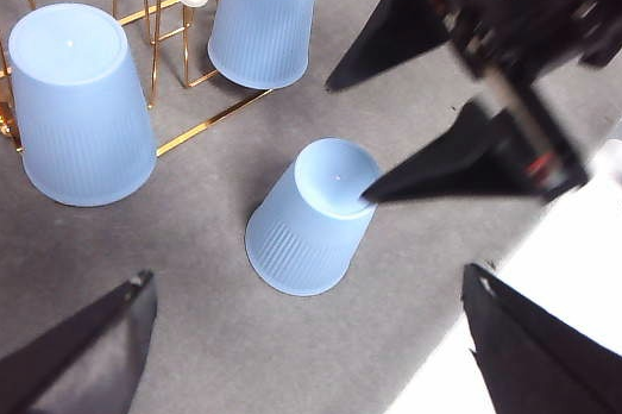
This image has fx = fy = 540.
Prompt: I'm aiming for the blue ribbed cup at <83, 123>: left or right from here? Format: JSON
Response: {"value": "left"}

